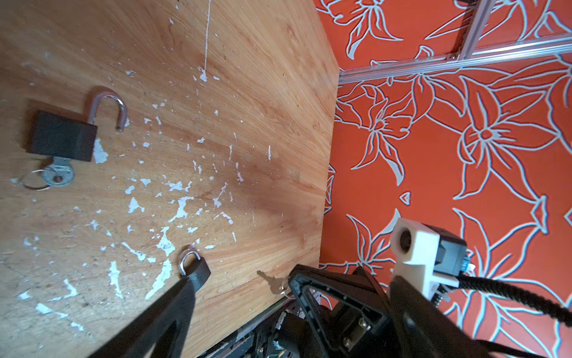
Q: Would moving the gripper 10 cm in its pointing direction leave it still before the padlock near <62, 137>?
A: no
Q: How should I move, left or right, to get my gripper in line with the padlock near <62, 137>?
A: From what I can see, left.
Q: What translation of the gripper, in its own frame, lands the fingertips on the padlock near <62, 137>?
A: It's 16.7 cm to the left, 4.3 cm up and 8.4 cm forward.
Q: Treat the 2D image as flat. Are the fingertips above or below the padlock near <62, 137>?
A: The fingertips appear below the padlock near <62, 137> in the 2D image.
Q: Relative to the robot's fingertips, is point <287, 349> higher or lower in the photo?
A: Point <287, 349> is lower in the photo.
